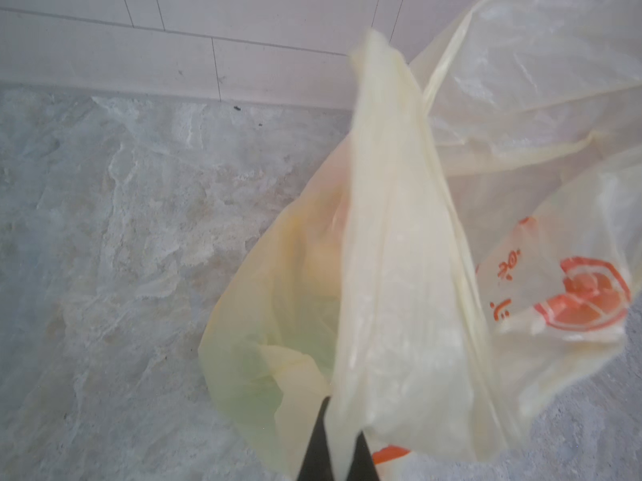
<question>From the camera's viewpoint, is the spot at pixel (150, 85) closer in than the spot at pixel (147, 415)? Return JSON.</question>
<answer>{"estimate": false}</answer>
<question>The spot at pixel (195, 317) and the spot at pixel (330, 19): how much farther off is the second one in centimetres? Return JSON.</question>
<answer>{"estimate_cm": 15.1}</answer>
<question>Is the spot at pixel (157, 361) in front of the spot at pixel (51, 83), as seen from the camera? Return JSON.</question>
<answer>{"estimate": true}</answer>
<question>Less than 20 cm between the lens and the spot at pixel (110, 125)? Return JSON.</question>
<answer>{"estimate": false}</answer>
<question>How far is the spot at pixel (147, 415) to the spot at pixel (51, 83) in centimetres? Return JSON.</question>
<answer>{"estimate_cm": 43.8}</answer>
<question>Could you work out the distance between the spot at pixel (195, 317) and the spot at pixel (157, 361) in centimetres? Return JSON.</question>
<answer>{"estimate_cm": 4.3}</answer>
